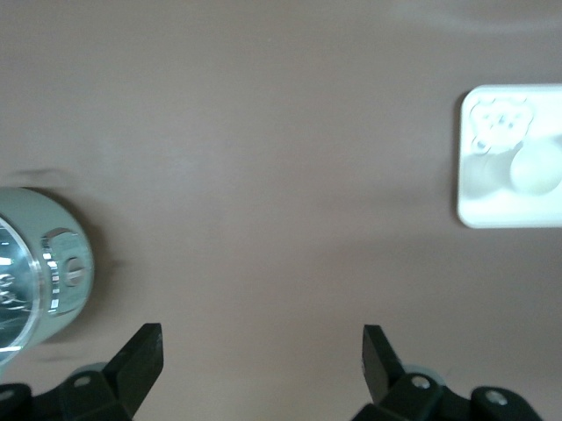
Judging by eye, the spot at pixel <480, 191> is 54.8 cm from the camera.
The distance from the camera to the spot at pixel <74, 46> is 52.8 cm.
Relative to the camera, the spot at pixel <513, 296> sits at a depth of 57.0 cm.
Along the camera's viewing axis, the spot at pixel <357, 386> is 58.5 cm out.
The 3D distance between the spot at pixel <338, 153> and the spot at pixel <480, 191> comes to 24.0 cm.
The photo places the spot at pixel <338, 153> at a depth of 54.6 cm.
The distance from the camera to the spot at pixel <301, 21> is 52.6 cm.
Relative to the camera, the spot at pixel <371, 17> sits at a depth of 52.5 cm.
